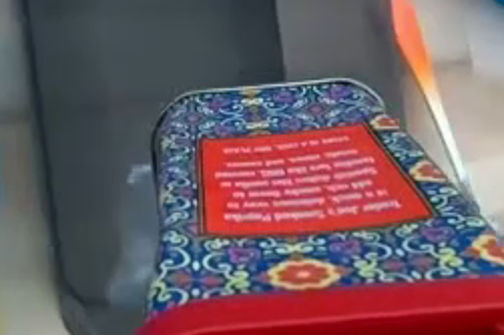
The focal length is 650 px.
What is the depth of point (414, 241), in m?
0.069
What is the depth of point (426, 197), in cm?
7.8
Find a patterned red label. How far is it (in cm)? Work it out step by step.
Pixel: (306, 203)
Endpoints: (202, 192), (399, 171)
Apparent span = sqrt((399 - 202)^2 + (192 - 171)^2) = 198 px
Actual span ≈ 2.6 cm
Depth = focal length * actual span / apparent span = 650 * 2.6 / 198 = 8.5 cm
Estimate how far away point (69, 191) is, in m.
0.280
